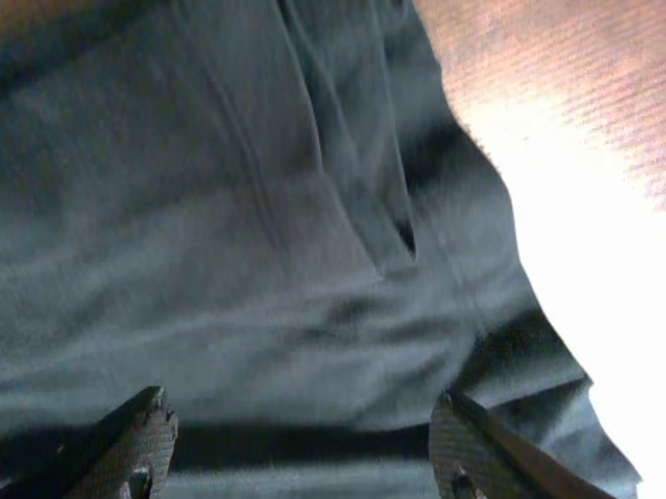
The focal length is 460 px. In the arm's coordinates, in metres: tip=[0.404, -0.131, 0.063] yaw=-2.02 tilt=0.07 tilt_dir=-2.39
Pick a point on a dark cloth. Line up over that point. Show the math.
Dark cloth: at (181, 198)
Where the gripper would land: (289, 263)
Error right in the picture ≈ -0.033 m
Error up in the picture ≈ 0.023 m
Picture right, in the arm's axes = (cos(yaw), sin(yaw)) = (cos(-2.02), sin(-2.02)) = (-0.434, -0.901)
Picture up, in the arm's axes = (-sin(yaw), cos(yaw)) = (0.901, -0.434)
Move = error right × picture right + error up × picture up = -0.033 × (-0.434, -0.901) + 0.023 × (0.901, -0.434) = (0.035, 0.020) m
Target = tip + move = (0.404, -0.131) + (0.035, 0.020) = (0.439, -0.111) m
Length of the move = √(0.035² + 0.020²) = 0.040 m
Lined up to begin with (within 0.02 m)? 0.040 ≥ 0.02, so no
